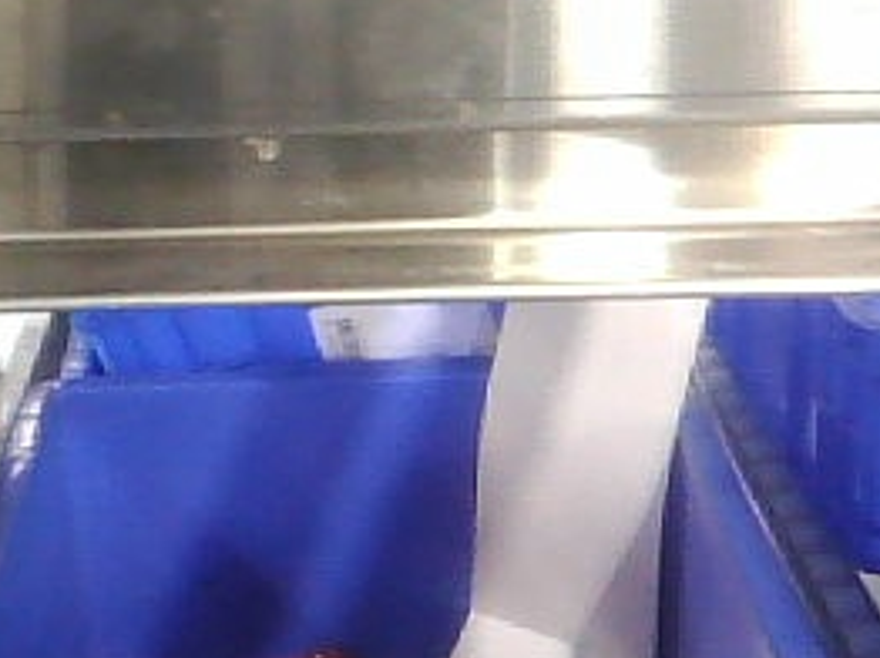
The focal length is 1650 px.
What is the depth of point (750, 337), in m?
1.228
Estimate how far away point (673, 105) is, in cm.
27.3
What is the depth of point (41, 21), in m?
0.268
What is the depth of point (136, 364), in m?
0.925
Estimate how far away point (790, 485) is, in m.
1.098
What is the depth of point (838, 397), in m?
1.021
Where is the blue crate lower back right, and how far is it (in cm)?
(851, 374), 100.4 cm
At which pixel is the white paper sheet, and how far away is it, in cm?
(586, 401), 84.9 cm
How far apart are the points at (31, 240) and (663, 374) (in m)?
0.581
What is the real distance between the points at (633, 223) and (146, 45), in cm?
10.1
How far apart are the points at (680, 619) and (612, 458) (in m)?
0.089
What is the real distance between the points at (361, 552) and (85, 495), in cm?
15.4
